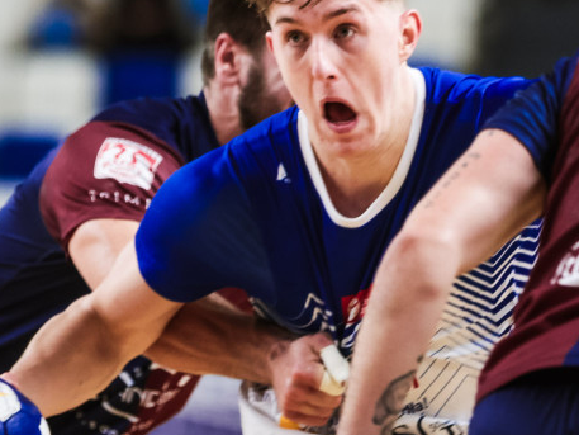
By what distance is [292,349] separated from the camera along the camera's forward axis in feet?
18.9

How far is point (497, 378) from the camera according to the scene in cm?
455

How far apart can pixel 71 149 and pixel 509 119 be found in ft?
6.58

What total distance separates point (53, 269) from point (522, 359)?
8.66 feet

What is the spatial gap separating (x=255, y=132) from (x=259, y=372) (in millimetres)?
516

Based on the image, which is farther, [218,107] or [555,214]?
[218,107]

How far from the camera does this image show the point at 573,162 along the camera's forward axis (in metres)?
4.62

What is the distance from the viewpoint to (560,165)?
15.5ft

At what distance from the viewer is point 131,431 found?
7.10 m

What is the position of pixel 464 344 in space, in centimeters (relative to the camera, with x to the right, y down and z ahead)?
(36, 26, 604)

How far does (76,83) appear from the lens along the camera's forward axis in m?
18.3

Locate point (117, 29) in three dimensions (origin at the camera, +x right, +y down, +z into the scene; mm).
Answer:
(-1122, -1222, 18818)

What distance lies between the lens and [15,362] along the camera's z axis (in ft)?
22.6

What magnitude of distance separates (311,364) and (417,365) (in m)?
0.91

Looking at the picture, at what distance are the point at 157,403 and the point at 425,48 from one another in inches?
380

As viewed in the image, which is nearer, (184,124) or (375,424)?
(375,424)

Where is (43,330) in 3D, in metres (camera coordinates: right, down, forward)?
(-0.52, 0.24, 6.12)

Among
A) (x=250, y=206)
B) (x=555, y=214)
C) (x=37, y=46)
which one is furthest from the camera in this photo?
(x=37, y=46)

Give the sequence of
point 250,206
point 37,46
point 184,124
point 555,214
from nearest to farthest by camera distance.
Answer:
point 555,214 < point 250,206 < point 184,124 < point 37,46

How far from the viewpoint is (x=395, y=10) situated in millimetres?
5646

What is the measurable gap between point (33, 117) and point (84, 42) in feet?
3.51

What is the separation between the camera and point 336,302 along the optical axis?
18.9 feet

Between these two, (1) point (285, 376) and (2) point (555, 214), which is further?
(1) point (285, 376)
